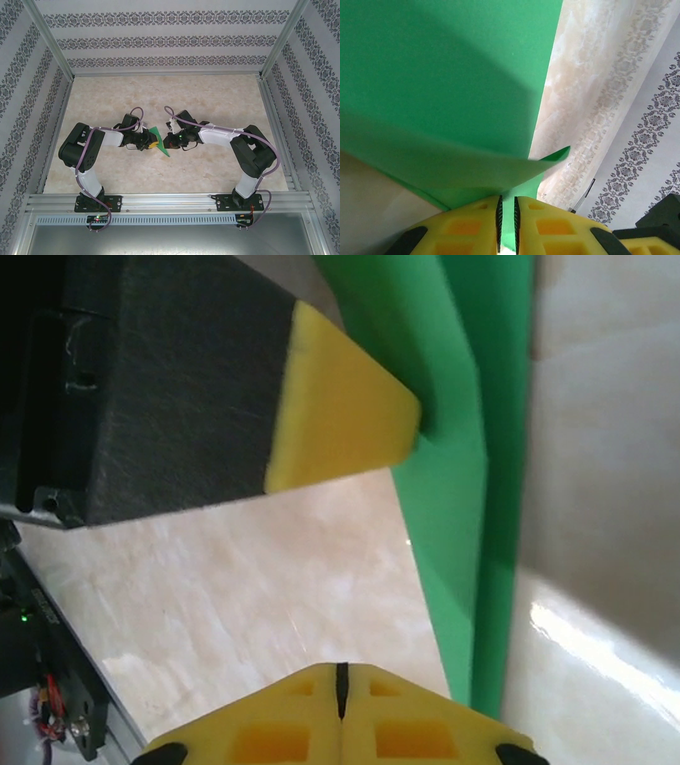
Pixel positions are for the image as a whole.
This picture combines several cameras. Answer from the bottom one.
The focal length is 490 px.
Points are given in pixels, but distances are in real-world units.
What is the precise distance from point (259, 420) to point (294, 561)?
0.091m

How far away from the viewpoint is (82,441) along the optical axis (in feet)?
0.314

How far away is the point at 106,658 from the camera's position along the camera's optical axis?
0.311 m

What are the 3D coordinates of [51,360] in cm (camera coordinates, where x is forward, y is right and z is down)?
(9.3, -5.5, -2.9)

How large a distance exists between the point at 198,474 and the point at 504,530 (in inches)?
2.80

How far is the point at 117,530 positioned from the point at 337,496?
168mm

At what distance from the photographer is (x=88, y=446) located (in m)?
0.096

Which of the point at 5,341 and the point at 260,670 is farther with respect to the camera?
the point at 260,670

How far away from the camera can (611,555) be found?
4.04 inches

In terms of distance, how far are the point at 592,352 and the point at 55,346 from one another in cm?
10.6

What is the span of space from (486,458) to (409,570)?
0.041 m

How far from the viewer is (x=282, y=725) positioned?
0.071 m

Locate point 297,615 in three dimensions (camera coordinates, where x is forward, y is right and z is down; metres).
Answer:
(0.175, -0.015, 0.037)

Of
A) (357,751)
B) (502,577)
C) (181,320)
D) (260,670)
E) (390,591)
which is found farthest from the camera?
(260,670)

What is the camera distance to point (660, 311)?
90 millimetres

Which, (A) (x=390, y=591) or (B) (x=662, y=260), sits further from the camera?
(A) (x=390, y=591)

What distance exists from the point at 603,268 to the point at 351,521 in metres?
0.090

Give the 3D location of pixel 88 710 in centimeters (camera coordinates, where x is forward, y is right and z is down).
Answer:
(33.0, -17.0, 13.6)

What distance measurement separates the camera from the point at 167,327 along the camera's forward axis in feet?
0.276

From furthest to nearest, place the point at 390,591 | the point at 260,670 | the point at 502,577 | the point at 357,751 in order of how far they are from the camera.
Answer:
the point at 260,670, the point at 390,591, the point at 502,577, the point at 357,751

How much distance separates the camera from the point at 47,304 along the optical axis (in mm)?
91

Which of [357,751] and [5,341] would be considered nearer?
[357,751]

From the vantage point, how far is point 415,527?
0.132m
